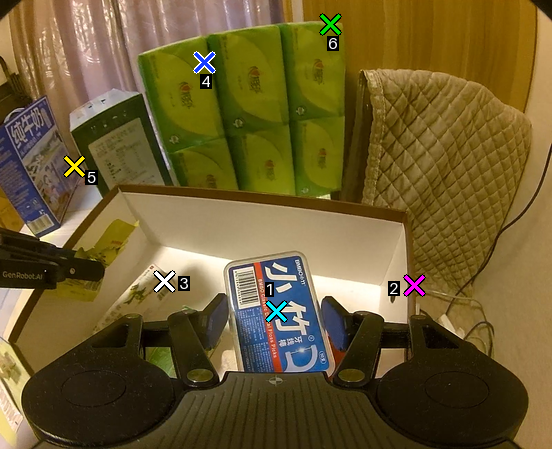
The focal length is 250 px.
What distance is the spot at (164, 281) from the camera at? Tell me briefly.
Roughly 293 millimetres.

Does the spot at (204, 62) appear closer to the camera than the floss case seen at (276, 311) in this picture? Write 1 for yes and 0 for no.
0

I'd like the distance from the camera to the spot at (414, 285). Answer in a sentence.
I'd say 163 millimetres.

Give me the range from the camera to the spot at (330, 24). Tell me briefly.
Looks like 225 millimetres.

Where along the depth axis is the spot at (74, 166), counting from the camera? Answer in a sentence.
It's 539 millimetres away.

